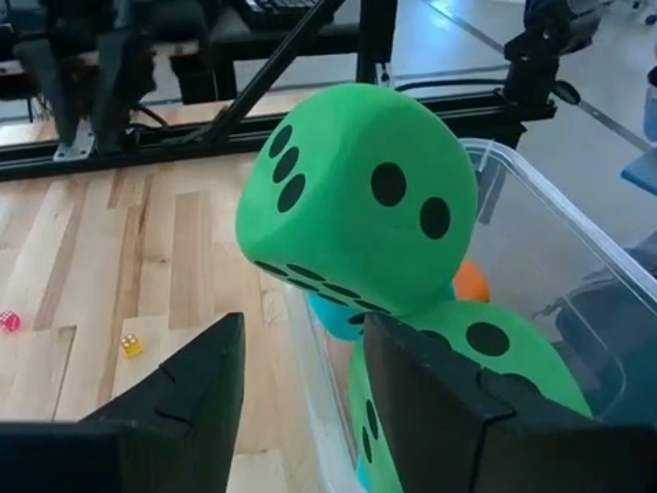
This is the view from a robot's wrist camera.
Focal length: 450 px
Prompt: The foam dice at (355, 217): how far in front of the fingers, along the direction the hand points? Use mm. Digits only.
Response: 58

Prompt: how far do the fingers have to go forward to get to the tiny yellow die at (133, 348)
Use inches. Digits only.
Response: 9.6

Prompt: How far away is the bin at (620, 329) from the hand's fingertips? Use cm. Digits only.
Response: 22.6

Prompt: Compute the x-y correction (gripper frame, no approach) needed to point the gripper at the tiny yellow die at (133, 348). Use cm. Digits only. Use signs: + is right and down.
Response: [-12.9, 16.0]

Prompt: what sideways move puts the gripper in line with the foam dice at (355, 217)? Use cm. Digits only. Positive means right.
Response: 2.2

